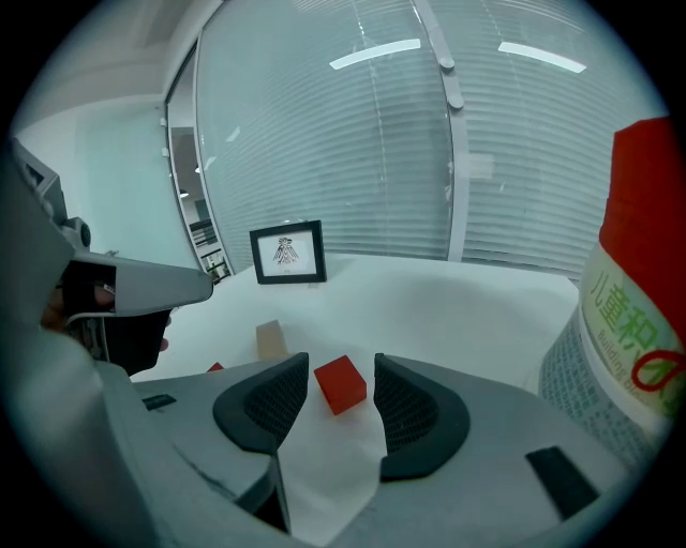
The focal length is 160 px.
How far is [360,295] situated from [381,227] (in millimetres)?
217

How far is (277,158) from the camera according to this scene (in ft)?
1.36

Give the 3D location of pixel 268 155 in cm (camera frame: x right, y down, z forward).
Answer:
(-24.2, -37.6, 42.1)

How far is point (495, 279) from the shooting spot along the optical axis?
0.22 metres

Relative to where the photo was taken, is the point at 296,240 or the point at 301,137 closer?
the point at 296,240

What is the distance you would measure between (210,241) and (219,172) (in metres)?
1.59

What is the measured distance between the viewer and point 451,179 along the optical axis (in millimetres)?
263

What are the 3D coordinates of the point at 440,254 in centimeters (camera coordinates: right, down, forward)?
(22.5, -4.5, 34.7)

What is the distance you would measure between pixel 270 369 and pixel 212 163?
3.107 ft

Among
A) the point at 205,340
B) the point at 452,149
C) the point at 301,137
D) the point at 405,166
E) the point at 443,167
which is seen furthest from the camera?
the point at 301,137

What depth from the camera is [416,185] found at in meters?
0.31

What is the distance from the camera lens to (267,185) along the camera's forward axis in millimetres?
476

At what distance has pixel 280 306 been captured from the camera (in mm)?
242

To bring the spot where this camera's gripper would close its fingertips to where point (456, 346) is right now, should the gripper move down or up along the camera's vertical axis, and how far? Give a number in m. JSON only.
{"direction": "down", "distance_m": 0.022}

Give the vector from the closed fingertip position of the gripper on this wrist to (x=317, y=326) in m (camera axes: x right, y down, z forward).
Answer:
(-0.026, 0.014, 0.088)

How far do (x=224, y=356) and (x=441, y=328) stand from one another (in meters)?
0.26

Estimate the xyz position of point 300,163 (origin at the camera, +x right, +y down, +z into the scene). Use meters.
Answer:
(-0.122, -0.309, 0.393)

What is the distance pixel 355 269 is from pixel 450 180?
0.891ft

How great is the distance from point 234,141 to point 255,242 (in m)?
0.54

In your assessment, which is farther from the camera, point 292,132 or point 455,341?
point 292,132

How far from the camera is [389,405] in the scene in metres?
0.07

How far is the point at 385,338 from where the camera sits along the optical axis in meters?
0.17

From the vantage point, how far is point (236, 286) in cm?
32.1

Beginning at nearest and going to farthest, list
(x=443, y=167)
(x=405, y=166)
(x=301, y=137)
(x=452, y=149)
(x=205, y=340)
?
(x=205, y=340) < (x=452, y=149) < (x=443, y=167) < (x=405, y=166) < (x=301, y=137)

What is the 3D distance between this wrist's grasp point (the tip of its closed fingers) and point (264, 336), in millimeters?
107

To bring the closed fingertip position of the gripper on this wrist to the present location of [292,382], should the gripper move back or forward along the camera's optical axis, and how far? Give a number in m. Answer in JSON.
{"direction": "back", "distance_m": 0.031}

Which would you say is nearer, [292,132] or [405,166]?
[405,166]
